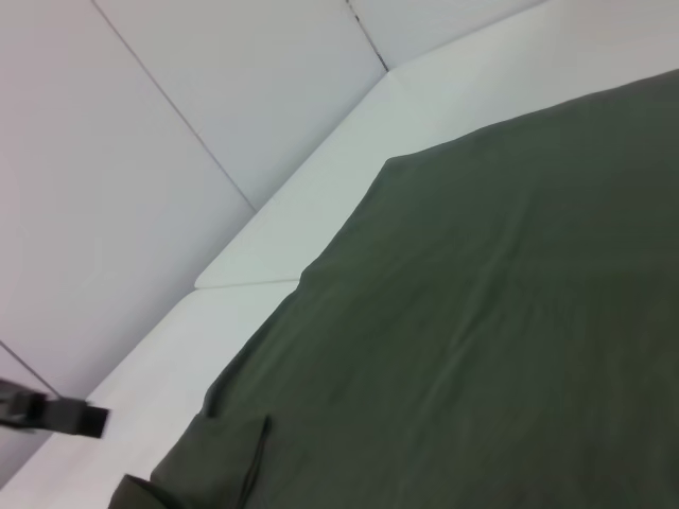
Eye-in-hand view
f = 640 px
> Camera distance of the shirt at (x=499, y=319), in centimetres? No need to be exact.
About 45 cm from the camera.
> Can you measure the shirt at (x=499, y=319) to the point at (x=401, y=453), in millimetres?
I get 116 mm.
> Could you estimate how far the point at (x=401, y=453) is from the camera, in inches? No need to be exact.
Somewhere near 16 in.
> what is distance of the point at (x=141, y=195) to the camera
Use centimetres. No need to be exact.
The camera is 91 cm from the point at (x=141, y=195).
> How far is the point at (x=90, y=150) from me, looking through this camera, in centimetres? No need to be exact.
It's about 86 cm away.
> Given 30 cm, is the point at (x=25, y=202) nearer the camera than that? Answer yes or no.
no
